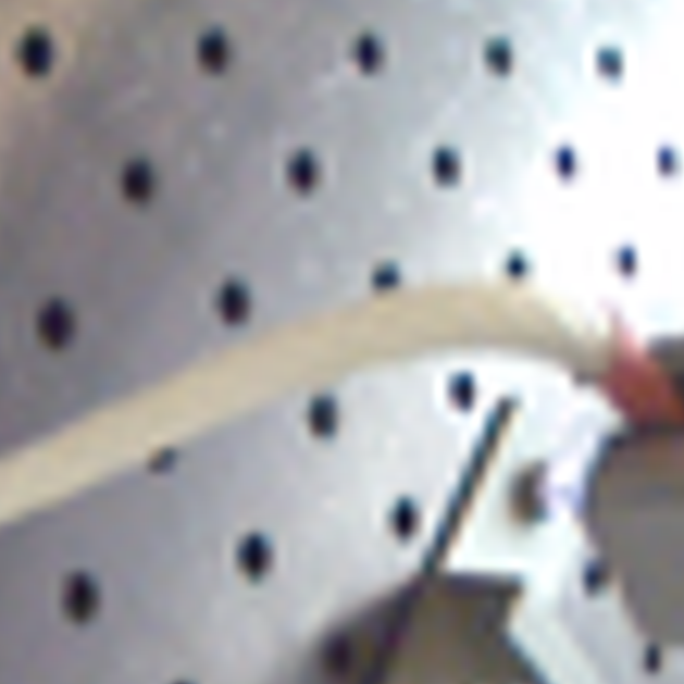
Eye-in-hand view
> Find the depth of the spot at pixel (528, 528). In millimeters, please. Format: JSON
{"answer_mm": 267}
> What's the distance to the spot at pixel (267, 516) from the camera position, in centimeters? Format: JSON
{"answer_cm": 23.5}
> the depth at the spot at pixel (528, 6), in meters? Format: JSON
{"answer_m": 0.277}
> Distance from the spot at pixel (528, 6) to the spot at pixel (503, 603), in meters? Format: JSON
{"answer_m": 0.100}
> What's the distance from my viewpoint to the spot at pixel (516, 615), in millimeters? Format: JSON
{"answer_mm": 231}
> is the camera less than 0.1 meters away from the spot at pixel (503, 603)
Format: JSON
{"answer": false}
